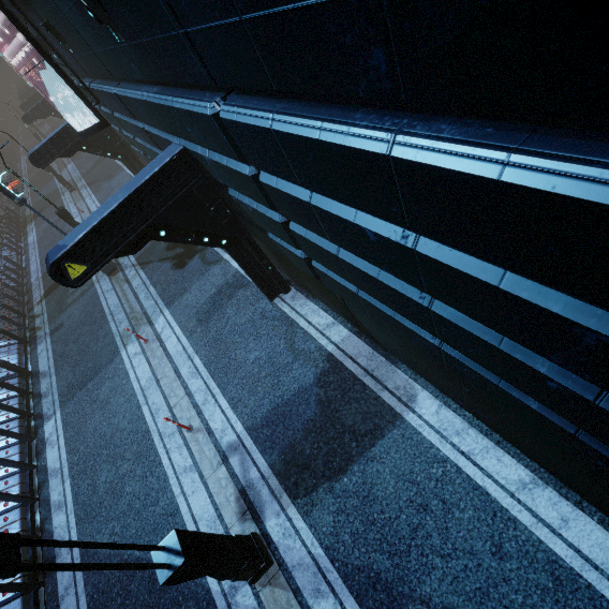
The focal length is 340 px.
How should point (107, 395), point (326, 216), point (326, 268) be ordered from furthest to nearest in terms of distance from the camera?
point (107, 395) > point (326, 268) > point (326, 216)

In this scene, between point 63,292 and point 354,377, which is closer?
point 354,377

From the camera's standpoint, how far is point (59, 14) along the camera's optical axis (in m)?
7.26

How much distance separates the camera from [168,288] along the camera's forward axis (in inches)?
513

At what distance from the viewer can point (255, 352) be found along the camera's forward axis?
31.3 ft

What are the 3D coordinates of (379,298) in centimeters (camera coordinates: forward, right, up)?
(470, 100, 8)

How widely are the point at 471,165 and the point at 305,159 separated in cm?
172

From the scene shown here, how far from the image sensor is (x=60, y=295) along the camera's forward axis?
54.9ft

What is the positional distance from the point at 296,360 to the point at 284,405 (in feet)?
3.85

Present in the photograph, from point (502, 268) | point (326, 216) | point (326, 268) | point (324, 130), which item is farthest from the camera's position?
point (326, 268)

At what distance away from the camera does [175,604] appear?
679cm

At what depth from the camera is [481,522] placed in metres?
5.66

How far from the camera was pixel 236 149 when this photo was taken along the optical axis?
4.59 metres

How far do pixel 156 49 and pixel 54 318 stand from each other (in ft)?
50.3

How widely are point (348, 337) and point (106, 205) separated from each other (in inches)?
238

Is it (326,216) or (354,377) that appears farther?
(354,377)

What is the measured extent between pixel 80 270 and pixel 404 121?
6715 mm

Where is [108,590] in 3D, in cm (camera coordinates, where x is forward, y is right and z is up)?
(749, -435, -634)

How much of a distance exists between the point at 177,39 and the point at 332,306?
615 cm

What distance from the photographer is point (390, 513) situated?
621cm

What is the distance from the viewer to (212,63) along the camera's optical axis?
11.9 ft

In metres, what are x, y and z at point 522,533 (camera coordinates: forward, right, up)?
(5.41, 3.31, -3.49)

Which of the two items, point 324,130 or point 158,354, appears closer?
point 324,130
